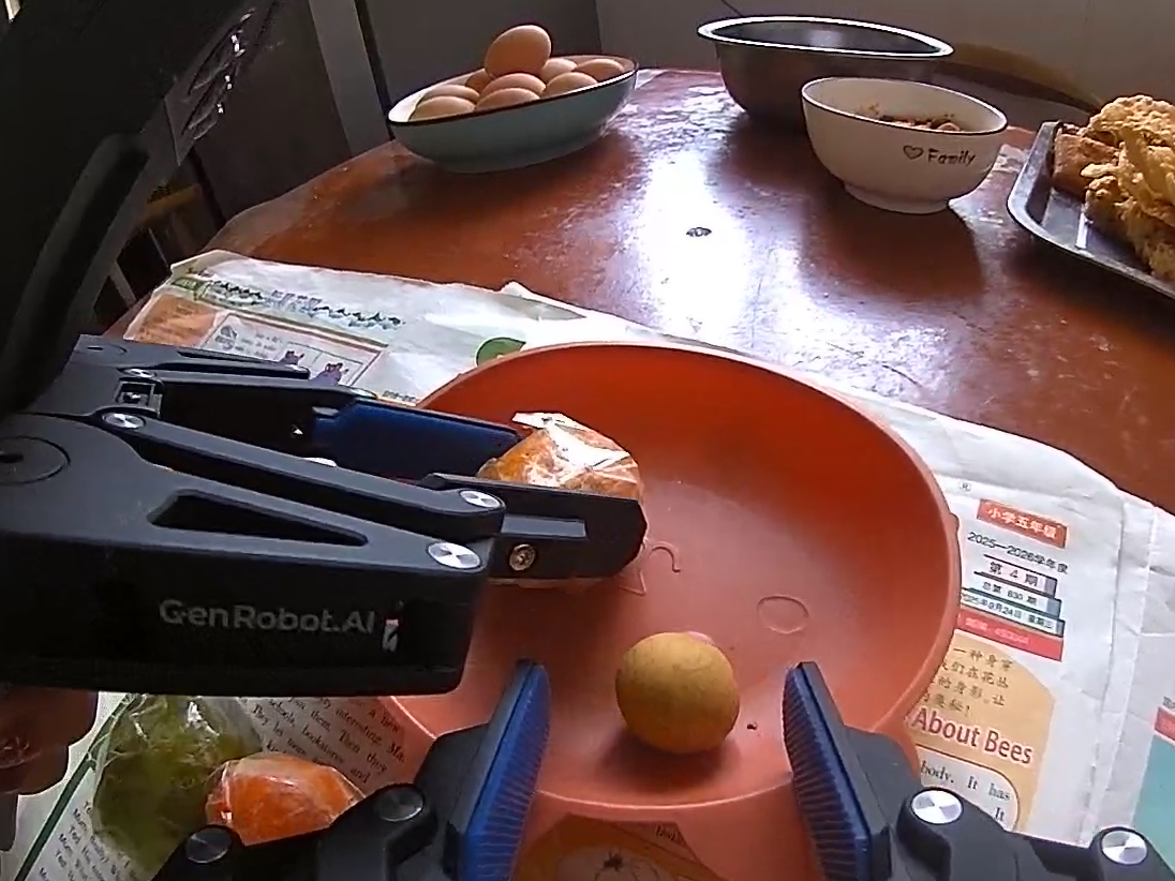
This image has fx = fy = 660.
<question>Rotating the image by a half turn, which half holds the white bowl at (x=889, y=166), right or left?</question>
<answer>left</answer>
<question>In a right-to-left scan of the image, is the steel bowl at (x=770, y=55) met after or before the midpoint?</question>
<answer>before</answer>
